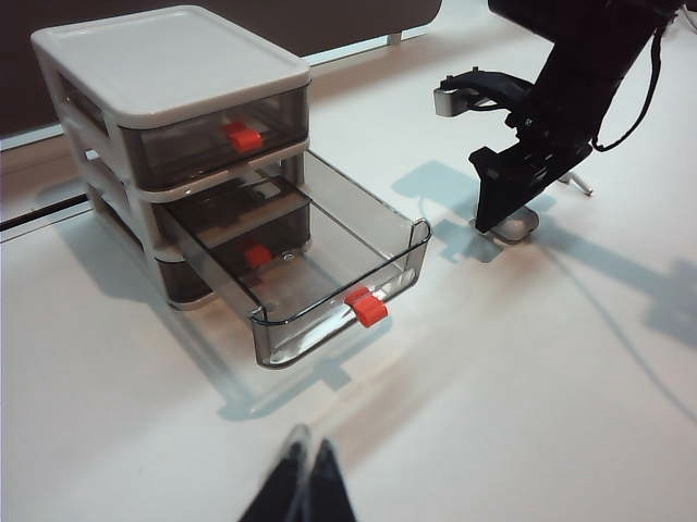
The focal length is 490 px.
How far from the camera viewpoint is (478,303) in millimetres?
395

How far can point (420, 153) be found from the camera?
568mm

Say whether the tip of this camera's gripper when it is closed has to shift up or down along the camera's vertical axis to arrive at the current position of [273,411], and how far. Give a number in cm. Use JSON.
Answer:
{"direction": "down", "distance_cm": 5.7}

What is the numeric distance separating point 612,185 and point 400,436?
391mm

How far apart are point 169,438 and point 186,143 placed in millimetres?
178

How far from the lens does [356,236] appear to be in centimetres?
36.3

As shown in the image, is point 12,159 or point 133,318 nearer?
point 133,318

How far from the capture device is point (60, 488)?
10.74 inches

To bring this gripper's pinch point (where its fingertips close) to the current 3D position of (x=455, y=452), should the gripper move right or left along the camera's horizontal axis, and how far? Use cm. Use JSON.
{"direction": "right", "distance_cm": 6.9}

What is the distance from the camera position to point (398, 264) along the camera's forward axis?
296 mm

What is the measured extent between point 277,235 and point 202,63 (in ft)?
0.441

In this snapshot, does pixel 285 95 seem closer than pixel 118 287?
Yes

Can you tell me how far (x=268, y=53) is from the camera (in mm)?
345

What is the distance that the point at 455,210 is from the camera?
488mm

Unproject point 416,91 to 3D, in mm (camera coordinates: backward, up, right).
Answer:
(-695, 240, 82)

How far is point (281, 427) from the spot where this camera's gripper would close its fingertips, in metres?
0.224

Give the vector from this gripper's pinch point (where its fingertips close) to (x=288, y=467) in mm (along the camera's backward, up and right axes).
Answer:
(-188, -79, -31)

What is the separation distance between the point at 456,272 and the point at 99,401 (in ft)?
0.924

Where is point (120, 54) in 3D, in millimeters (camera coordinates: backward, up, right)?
(-328, 137, -157)

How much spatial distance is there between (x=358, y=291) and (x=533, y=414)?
0.146m

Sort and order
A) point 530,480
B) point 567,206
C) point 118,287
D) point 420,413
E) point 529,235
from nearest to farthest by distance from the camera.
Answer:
1. point 530,480
2. point 420,413
3. point 118,287
4. point 529,235
5. point 567,206

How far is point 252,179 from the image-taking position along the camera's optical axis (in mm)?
392

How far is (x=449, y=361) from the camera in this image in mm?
351

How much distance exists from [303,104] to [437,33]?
64.1 centimetres

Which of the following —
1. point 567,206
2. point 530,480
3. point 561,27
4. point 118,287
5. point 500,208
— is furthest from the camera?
point 567,206

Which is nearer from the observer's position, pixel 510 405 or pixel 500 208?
pixel 510 405

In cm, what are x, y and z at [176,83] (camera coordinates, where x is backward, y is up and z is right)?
(-30.1, 10.9, -11.0)
